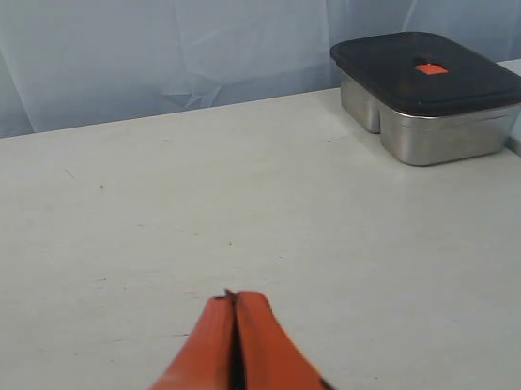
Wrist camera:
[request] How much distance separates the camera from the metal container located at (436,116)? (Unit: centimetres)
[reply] 44
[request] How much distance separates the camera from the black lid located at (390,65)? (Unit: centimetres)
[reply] 53
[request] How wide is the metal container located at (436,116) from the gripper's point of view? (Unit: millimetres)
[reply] 231
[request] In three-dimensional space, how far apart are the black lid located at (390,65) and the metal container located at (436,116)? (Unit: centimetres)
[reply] 12
